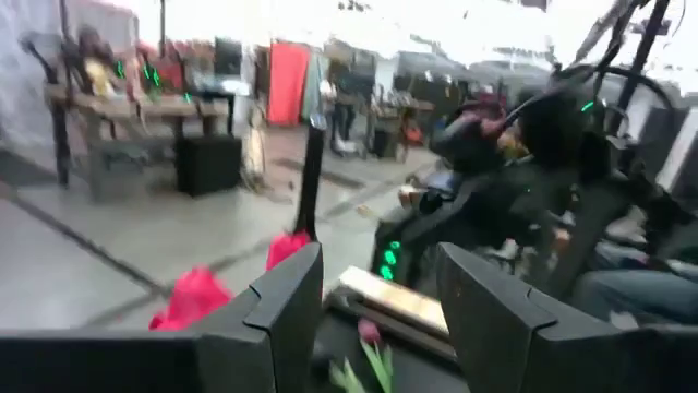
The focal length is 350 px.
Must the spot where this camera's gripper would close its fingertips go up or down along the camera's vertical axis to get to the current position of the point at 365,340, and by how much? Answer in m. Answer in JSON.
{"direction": "down", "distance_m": 0.233}

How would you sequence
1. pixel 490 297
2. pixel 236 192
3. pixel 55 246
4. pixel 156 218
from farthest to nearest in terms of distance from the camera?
pixel 236 192 > pixel 156 218 > pixel 55 246 > pixel 490 297

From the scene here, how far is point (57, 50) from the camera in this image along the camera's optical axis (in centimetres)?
299.9

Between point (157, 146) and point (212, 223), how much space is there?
3.315 ft

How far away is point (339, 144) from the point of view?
574.6 centimetres

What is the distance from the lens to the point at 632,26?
1.877m

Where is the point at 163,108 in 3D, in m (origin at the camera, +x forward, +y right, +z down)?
(3.073, -1.648, -0.794)

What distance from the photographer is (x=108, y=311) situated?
178.0cm

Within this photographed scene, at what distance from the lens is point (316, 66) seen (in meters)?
5.358

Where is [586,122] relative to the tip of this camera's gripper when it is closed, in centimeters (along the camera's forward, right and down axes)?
(20.6, 20.2, -8.8)

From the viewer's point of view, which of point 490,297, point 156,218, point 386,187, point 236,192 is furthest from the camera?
point 386,187

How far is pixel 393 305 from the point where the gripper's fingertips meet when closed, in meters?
0.676

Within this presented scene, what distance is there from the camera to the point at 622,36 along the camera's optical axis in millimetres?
1945

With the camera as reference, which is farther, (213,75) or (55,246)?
(213,75)

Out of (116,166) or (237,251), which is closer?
(237,251)

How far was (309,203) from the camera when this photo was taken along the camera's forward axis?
274.3 centimetres

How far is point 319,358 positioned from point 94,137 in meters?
3.144

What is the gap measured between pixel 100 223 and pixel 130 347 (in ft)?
10.384

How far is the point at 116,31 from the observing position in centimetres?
351.0

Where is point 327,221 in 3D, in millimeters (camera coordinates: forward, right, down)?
(3385, -225, 206)

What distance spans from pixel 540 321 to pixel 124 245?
110.65 inches

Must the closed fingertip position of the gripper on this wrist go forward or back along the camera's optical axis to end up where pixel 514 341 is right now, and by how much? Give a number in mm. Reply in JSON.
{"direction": "back", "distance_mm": 44}

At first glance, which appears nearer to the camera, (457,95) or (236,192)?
(236,192)

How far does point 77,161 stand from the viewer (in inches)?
120.78

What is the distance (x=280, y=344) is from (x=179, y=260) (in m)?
2.551

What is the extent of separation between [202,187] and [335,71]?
299.8 centimetres

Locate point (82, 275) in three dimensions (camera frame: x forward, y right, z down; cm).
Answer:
(201.0, -154.6, 43.8)
